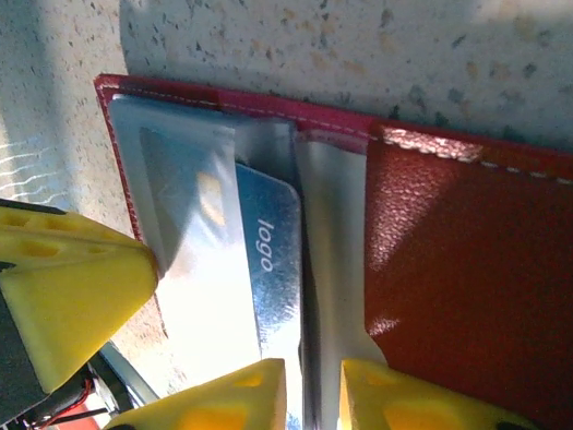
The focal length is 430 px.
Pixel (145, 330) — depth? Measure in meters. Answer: Approximately 0.229 meters.
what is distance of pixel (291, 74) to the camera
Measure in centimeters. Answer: The camera is 7.9 centimeters from pixel (291, 74).
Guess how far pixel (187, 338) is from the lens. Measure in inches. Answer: That's 5.5 inches.
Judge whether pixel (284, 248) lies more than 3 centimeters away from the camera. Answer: yes
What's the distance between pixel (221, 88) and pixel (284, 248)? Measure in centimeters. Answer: Straight line: 4.0 centimeters.
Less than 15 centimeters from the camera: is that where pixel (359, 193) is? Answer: yes
